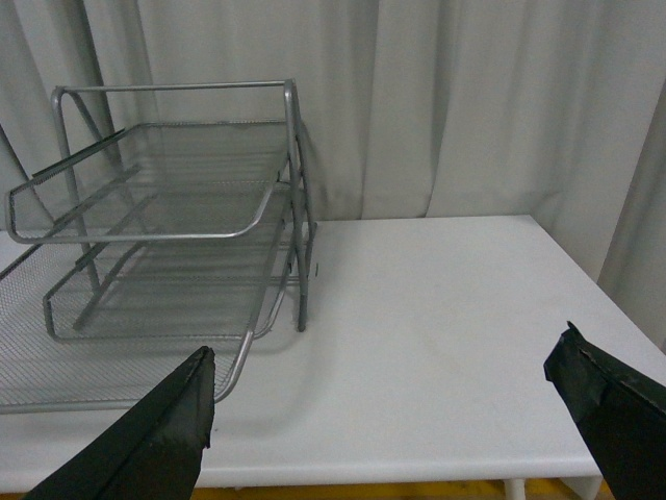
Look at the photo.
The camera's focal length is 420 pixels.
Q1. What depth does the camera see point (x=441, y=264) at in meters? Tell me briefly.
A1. Relative to the camera, point (x=441, y=264) sits at a depth of 0.622 meters.

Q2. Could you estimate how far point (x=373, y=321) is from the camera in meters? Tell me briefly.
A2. Point (x=373, y=321) has a depth from the camera of 0.514 meters.

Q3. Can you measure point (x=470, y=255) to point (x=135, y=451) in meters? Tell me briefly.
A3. Measured in 3D, the distance from point (x=470, y=255) to point (x=135, y=451) is 0.623 meters.

